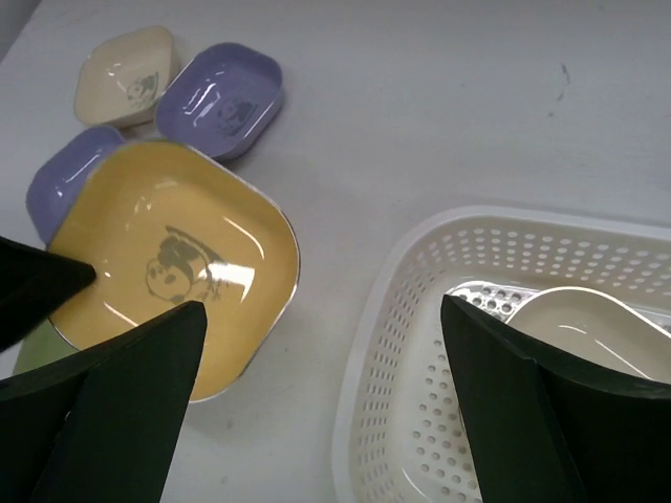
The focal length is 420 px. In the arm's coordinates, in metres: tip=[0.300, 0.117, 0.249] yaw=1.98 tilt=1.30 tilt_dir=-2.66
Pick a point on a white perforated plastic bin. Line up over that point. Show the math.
White perforated plastic bin: pixel (402, 450)
Spot straight below the gripper: (399, 380)
Error right in the image ≈ -0.002 m
Error up in the image ≈ -0.052 m
Image right, in the arm's axes = (cos(yaw), sin(yaw)) = (cos(1.98), sin(1.98)) = (-0.398, 0.917)
Image up, in the arm's axes = (-sin(yaw), cos(yaw)) = (-0.917, -0.398)
Move = error right × image right + error up × image up = -0.002 × (-0.398, 0.917) + (-0.052) × (-0.917, -0.398) = (0.048, 0.019) m
New position = tip + move = (0.300, 0.117) + (0.048, 0.019) = (0.348, 0.136) m
Distance to move = √(0.048² + 0.019²) = 0.052 m
Already lined up (within 0.02 m)? 0.052 ≥ 0.02, so no
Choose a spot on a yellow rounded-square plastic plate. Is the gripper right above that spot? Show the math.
Yellow rounded-square plastic plate: pixel (171, 230)
Spot straight below the gripper: (399, 380)
Error right in the image ≈ -0.130 m
Error up in the image ≈ 0.087 m
Image right, in the arm's axes = (cos(yaw), sin(yaw)) = (cos(1.98), sin(1.98)) = (-0.398, 0.917)
Image up, in the arm's axes = (-sin(yaw), cos(yaw)) = (-0.917, -0.398)
Move = error right × image right + error up × image up = -0.130 × (-0.398, 0.917) + 0.087 × (-0.917, -0.398) = (-0.028, -0.154) m
New position = tip + move = (0.300, 0.117) + (-0.028, -0.154) = (0.272, -0.037) m
Distance to move = √((-0.028)² + (-0.154)²) = 0.157 m
Lined up (within 0.02 m)? 0.157 ≥ 0.02, so no
